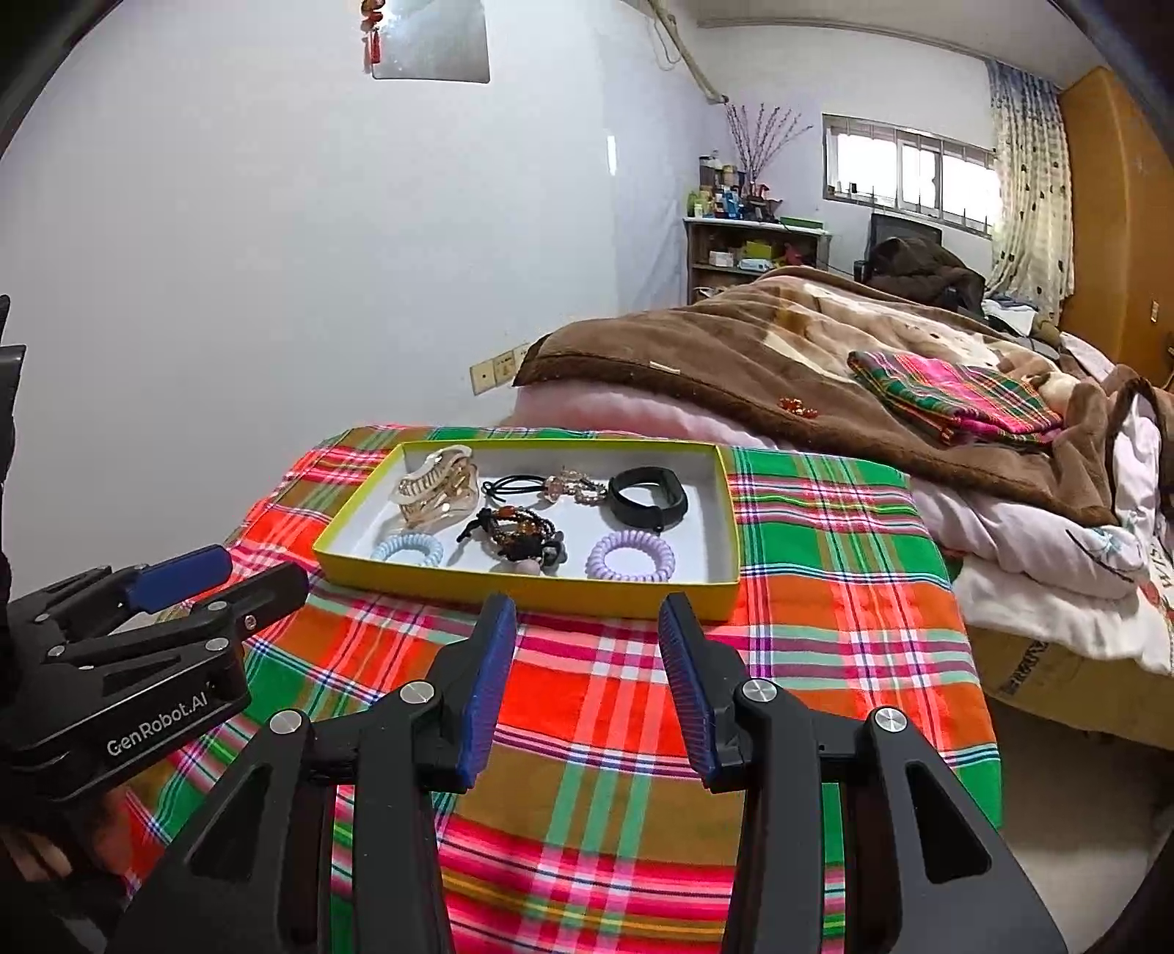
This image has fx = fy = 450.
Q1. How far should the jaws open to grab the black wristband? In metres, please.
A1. Somewhere near 0.054 m.

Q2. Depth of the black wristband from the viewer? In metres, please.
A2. Maybe 0.309 m.

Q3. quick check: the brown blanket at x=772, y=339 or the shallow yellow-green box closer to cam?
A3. That would be the shallow yellow-green box.

